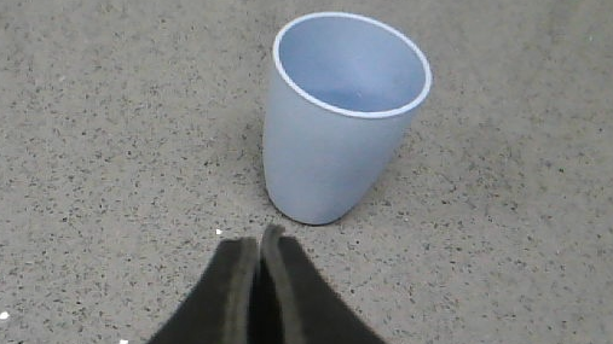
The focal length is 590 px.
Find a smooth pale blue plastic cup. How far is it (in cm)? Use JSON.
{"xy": [343, 117], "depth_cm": 25.9}
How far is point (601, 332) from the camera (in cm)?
32.3
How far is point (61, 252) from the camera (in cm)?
31.0
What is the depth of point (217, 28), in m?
0.46
